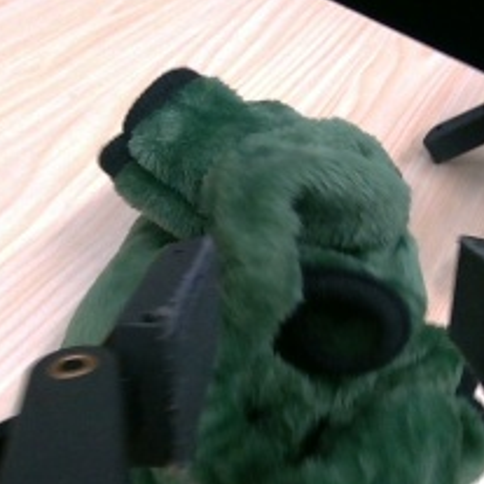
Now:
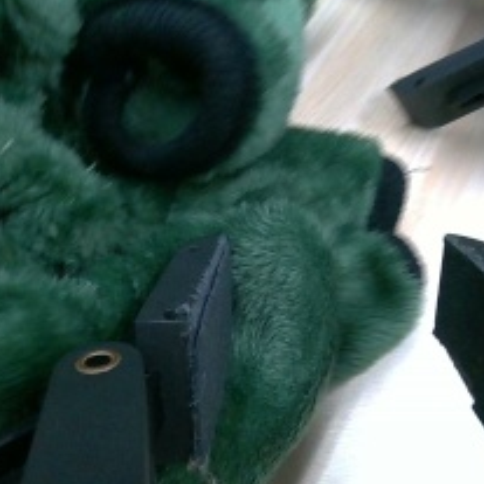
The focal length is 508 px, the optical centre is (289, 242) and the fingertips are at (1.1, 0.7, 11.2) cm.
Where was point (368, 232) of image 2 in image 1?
[457, 397]
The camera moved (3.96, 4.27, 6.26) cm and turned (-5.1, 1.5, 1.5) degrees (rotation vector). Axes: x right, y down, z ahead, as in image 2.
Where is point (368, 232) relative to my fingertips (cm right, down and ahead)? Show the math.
In image 1: (457, 397)
Lens distortion: small
With the camera's turn undone = (457, 397) rotated by (5.1, -1.5, -1.5) degrees = (442, 344)
Shift in y = 344 - 232 = 112 px
Pixels from centre = 344 - 242 = 102 px
Depth = (focal length * move down - pixels from centre * move ahead) / shift = (508 * 4.27 - 102 * 6.26) / 112 = (2169.16 - 638.52) / 112 = 1530.64 / 112 = 13.7 cm
Right of the camera = (x - centre x) * depth / focal length = (368 - 289) * 13.7 / 508 = 2.1 cm
Down from the camera = (y - centre y) * depth / focal length = (232 - 242) * 13.7 / 508 = -0.3 cm
Offset = (right, down, depth) - fingertips = (2.1, -0.3, 13.7) - (1.1, 0.7, 11.2) = (1.0, -1.0, 2.5) cm
Would closing now pinch that exact spot? no
